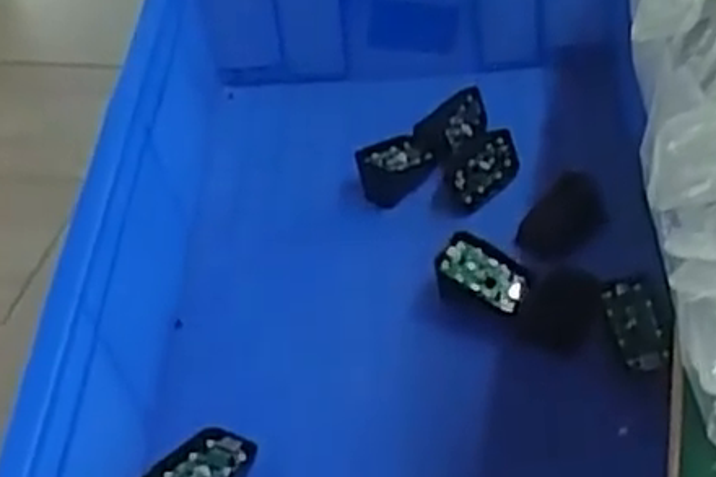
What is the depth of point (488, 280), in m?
0.757
